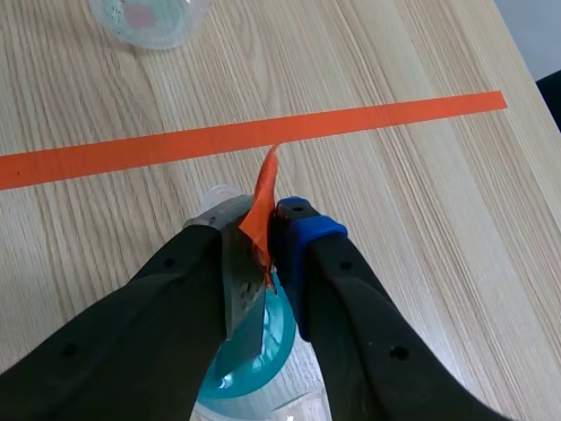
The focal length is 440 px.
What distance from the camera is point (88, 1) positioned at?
296mm

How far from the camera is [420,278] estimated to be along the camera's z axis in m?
0.329

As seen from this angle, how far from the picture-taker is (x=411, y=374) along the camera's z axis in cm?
6.2

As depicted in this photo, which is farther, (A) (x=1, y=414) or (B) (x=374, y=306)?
(B) (x=374, y=306)

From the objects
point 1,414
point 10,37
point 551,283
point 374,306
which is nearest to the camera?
point 1,414

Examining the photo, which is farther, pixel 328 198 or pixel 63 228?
pixel 328 198

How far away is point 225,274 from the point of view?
0.109m

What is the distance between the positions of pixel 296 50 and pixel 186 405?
319 mm

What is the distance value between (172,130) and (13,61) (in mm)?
101

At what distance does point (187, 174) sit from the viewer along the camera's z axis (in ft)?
0.955

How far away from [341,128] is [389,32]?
0.426ft

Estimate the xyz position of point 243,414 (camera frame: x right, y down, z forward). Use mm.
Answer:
(-20, 112, 245)

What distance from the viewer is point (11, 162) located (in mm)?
257

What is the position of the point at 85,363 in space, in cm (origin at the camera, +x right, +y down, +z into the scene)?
(-2.7, 2.1, 6.3)

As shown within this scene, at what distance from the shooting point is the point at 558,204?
16.34 inches

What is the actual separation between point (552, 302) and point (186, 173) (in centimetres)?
32.8

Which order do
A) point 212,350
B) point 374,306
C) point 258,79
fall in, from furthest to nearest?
point 258,79 → point 212,350 → point 374,306

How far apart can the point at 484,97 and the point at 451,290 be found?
0.209m

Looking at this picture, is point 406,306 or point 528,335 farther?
point 528,335

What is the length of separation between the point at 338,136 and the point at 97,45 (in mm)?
180

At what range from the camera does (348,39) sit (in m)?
0.384

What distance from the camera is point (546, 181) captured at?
16.50 inches

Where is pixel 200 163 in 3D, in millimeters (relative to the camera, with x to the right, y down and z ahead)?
(-52, -31, 297)
